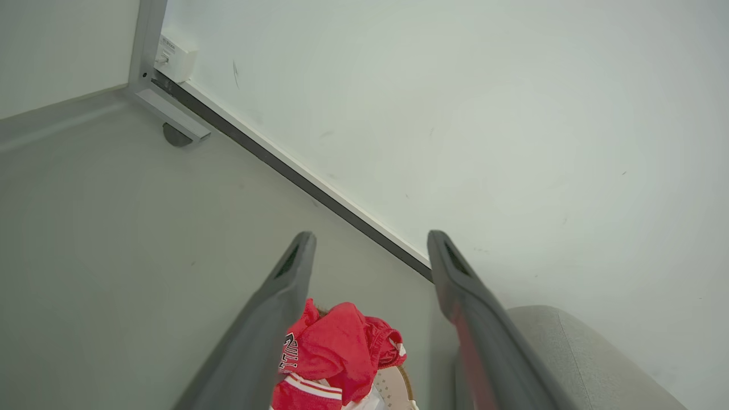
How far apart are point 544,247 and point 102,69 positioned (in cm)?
112.0

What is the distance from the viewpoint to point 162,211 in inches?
21.66

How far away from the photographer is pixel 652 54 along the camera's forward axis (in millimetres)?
500

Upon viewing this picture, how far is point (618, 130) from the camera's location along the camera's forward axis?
0.588m

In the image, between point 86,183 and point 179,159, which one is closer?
point 86,183

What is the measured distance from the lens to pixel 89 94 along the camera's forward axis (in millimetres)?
500

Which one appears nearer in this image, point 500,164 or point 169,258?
point 169,258

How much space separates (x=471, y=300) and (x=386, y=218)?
769 mm

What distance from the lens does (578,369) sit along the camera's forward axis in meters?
0.498

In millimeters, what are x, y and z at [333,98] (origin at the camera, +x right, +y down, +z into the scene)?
(-79, -291, 672)

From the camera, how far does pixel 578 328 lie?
1.904ft

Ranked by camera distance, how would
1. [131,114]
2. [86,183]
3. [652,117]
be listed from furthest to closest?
[131,114]
[652,117]
[86,183]

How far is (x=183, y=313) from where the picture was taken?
18.43 inches

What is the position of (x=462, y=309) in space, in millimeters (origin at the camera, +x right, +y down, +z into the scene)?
(27, 25, 76)

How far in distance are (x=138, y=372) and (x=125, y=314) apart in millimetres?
93

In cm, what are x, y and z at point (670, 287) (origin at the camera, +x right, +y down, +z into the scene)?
(90.2, 20.9, 77.5)

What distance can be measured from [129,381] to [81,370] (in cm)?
6.2

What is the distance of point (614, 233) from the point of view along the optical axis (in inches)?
28.39

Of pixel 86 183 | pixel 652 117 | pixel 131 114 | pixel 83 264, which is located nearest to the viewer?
pixel 83 264

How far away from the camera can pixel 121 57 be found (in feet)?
1.680

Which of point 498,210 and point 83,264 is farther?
point 498,210

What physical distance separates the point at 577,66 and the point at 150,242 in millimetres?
899

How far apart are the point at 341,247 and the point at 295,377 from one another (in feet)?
1.369
